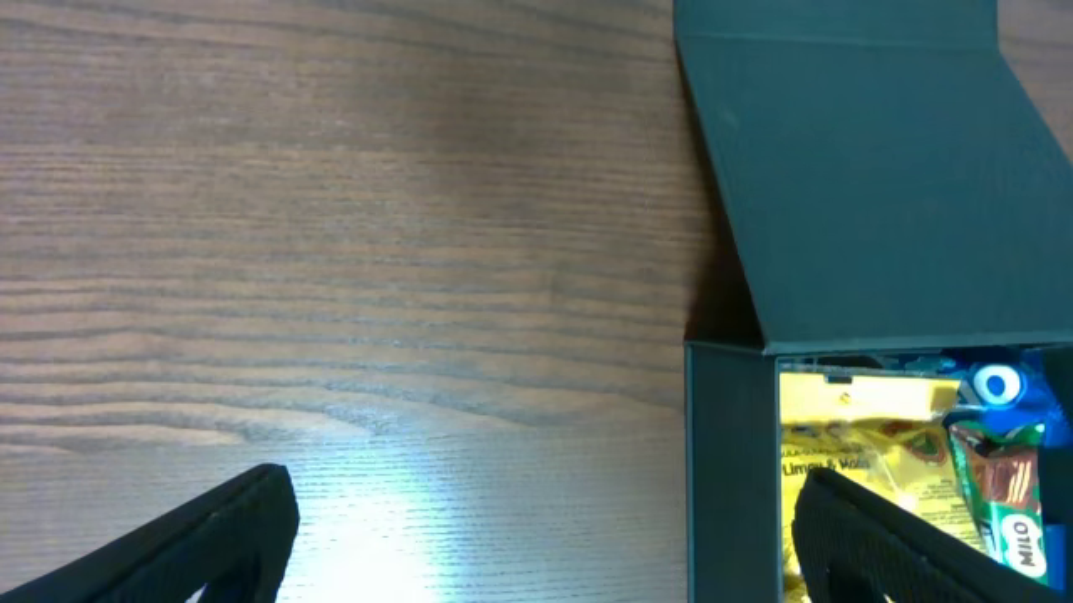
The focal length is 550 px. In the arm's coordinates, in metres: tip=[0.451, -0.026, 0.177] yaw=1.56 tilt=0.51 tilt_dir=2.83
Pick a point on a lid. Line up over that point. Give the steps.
Lid: at (892, 164)
Going straight down, the gripper lands at: (479, 377)
Error right in the image ≈ 0.196 m
Error up in the image ≈ 0.107 m
Image right, in the arm's axes = (cos(yaw), sin(yaw)) = (cos(1.56), sin(1.56)) = (0.011, 1.000)
Image up, in the arm's axes = (-sin(yaw), cos(yaw)) = (-1.000, 0.011)
Move = error right × image right + error up × image up = 0.196 × (0.011, 1.000) + 0.107 × (-1.000, 0.011) = (-0.105, 0.197) m
Target = tip + move = (0.451, -0.026) + (-0.105, 0.197) = (0.346, 0.171) m
Distance to move = √((-0.105)² + 0.197²) = 0.223 m
Already lined up (within 0.02 m)? 0.223 ≥ 0.02, so no
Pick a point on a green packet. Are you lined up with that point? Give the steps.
Green packet: at (996, 459)
Going straight down, the gripper lands at: (479, 377)
Error right in the image ≈ 0.218 m
Error up in the image ≈ -0.029 m
Image right, in the arm's axes = (cos(yaw), sin(yaw)) = (cos(1.56), sin(1.56)) = (0.011, 1.000)
Image up, in the arm's axes = (-sin(yaw), cos(yaw)) = (-1.000, 0.011)
Move = error right × image right + error up × image up = 0.218 × (0.011, 1.000) + (-0.029) × (-1.000, 0.011) = (0.031, 0.218) m
Target = tip + move = (0.451, -0.026) + (0.031, 0.218) = (0.482, 0.192) m
Distance to move = √(0.031² + 0.218²) = 0.220 m
Lined up (within 0.02 m)? 0.220 ≥ 0.02, so no
